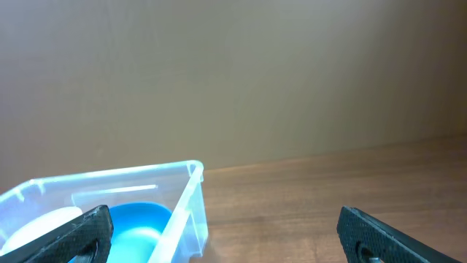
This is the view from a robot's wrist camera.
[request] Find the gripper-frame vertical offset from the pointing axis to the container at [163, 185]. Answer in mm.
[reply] The gripper should go 202 mm down.
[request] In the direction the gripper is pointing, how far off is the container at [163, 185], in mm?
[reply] 281 mm more.
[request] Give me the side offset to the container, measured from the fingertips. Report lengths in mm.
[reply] 128 mm to the left, approximately.
